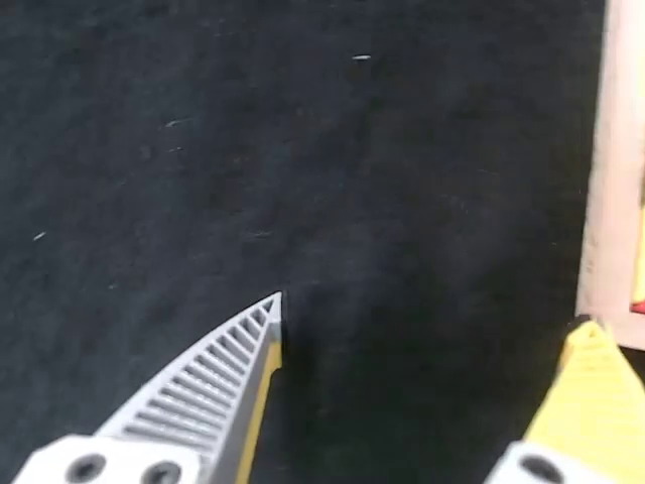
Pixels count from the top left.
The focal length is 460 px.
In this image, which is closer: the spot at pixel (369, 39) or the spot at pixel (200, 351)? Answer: That's the spot at pixel (200, 351).
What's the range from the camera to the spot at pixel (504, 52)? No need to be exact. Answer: Approximately 14 centimetres.
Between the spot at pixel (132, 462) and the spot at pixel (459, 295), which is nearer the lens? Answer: The spot at pixel (132, 462).
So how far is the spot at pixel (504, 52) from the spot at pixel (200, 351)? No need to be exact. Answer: They're about 12 centimetres apart.
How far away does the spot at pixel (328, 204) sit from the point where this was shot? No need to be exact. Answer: Looks like 14 centimetres.
